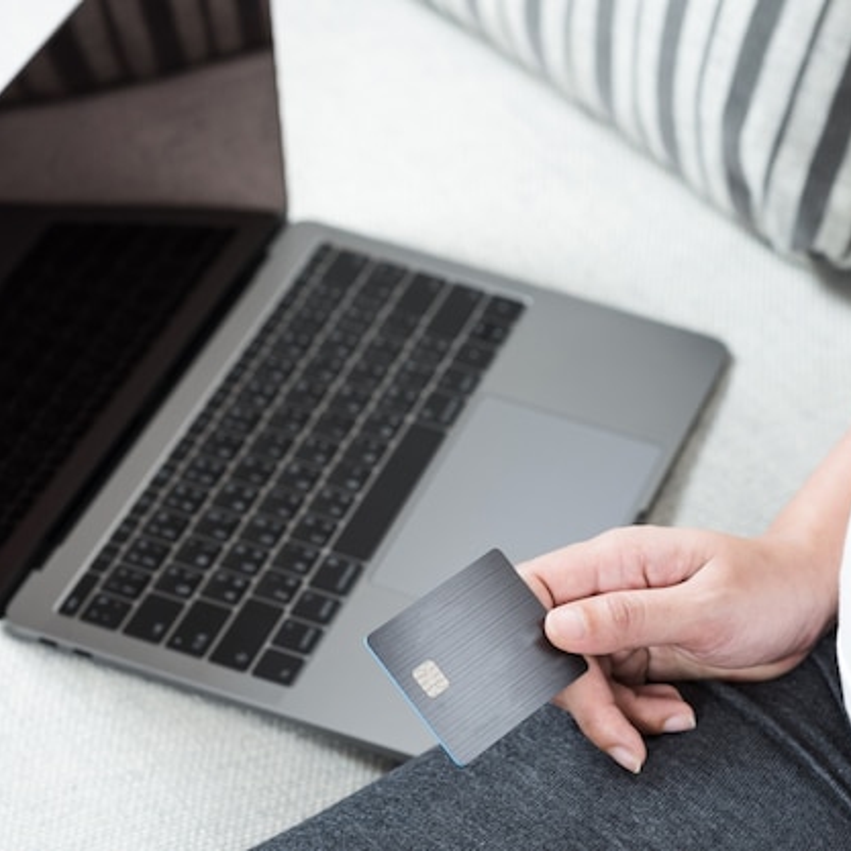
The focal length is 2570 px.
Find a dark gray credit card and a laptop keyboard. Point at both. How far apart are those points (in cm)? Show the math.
Dark gray credit card: pixel (474, 656), depth ~ 91.3 cm
Laptop keyboard: pixel (296, 468), depth ~ 112.7 cm
Offset in the image plane ~ 10.5 cm
Depth offset = 112.7 - 91.3 = 21.4 cm
Total distance = sqrt(offset in the image plane**2 + depth offset**2) = sqrt(10.5**2 + 21.4**2) = 23.8 cm
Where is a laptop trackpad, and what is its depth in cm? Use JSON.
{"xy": [517, 492], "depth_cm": 111.8}
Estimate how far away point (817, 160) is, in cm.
119.8
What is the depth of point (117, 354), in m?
1.132
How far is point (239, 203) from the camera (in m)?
1.207
